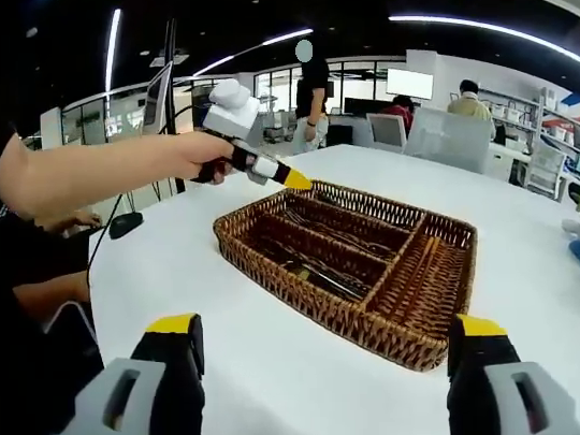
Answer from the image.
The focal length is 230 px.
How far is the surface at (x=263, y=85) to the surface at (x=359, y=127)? Approximately 3.362 meters.
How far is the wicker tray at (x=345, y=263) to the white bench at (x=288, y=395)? Approximately 0.181 meters.
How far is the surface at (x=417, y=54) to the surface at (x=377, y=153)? Approximately 4.417 meters.
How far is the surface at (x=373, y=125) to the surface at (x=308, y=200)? Approximately 1.929 meters.
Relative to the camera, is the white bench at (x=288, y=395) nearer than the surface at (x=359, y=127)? Yes.
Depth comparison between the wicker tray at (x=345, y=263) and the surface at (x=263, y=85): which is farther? The surface at (x=263, y=85).
